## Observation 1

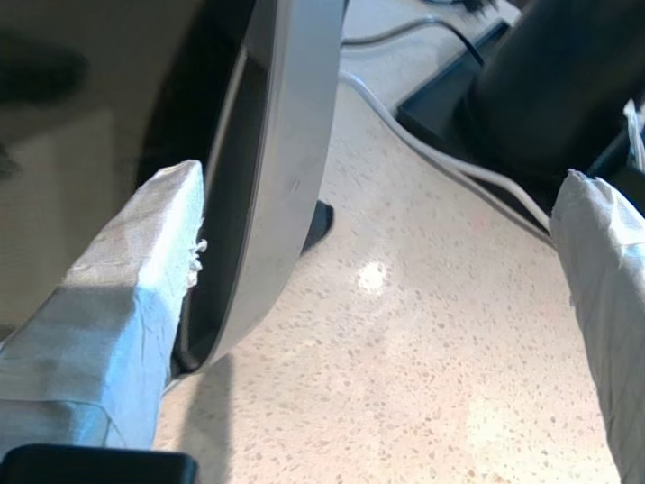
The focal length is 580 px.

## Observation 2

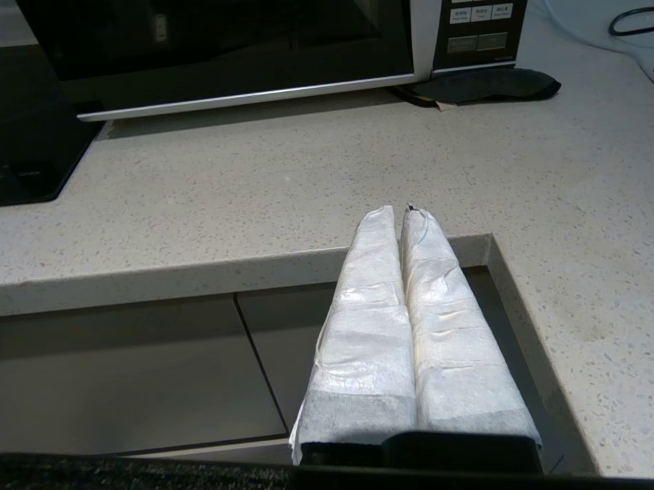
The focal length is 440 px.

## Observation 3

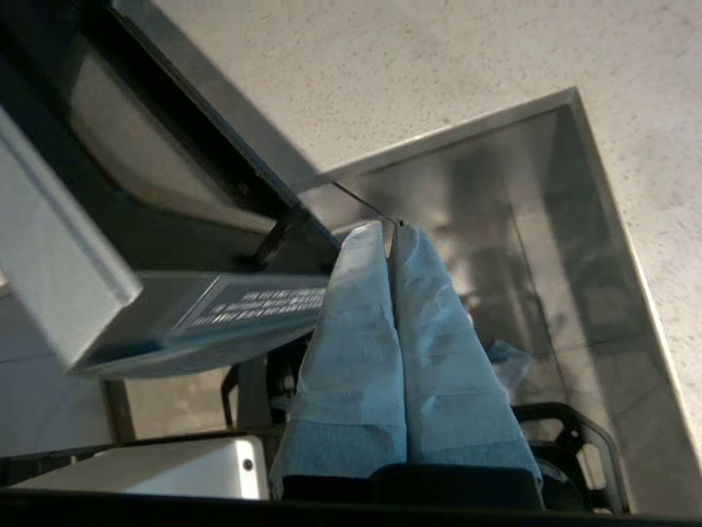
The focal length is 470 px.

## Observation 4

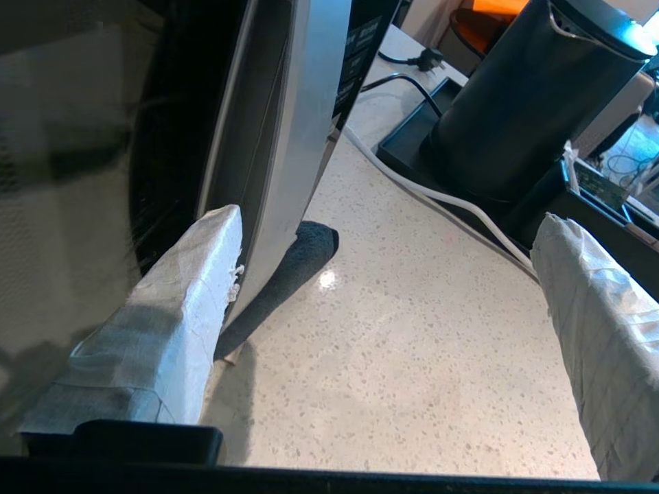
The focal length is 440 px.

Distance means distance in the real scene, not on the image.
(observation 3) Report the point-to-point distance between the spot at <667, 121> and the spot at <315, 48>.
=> Measured point to point, the spot at <667, 121> and the spot at <315, 48> are 11.0 inches apart.
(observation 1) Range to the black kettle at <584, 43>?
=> Along the camera's viewing axis, the black kettle at <584, 43> is 16.3 inches out.
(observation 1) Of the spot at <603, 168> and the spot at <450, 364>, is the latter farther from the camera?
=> No.
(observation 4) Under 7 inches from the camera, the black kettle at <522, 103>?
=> No.
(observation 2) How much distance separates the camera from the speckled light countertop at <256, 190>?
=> The distance between the camera and the speckled light countertop at <256, 190> comes out to 16.1 inches.
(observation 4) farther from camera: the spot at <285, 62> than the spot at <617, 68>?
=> No.
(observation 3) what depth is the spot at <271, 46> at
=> Looking through the camera, the spot at <271, 46> is about 16.4 inches away.
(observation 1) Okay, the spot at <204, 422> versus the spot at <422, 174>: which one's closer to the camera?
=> Of the spot at <204, 422> and the spot at <422, 174>, the lower depth value goes to the spot at <204, 422>.
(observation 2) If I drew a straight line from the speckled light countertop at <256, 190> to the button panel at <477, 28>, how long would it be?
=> The speckled light countertop at <256, 190> and the button panel at <477, 28> are 11.4 inches apart.
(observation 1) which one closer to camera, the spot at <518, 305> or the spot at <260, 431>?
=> Of the spot at <260, 431> and the spot at <518, 305>, the one nearer the lens is the spot at <260, 431>.
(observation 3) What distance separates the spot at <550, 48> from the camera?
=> Relative to the camera, the spot at <550, 48> sits at a depth of 14.2 inches.
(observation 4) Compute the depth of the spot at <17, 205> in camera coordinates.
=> The camera sees the spot at <17, 205> at a depth of 3.9 inches.
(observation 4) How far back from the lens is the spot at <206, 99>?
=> Measured from the camera, the spot at <206, 99> is 4.8 inches away.
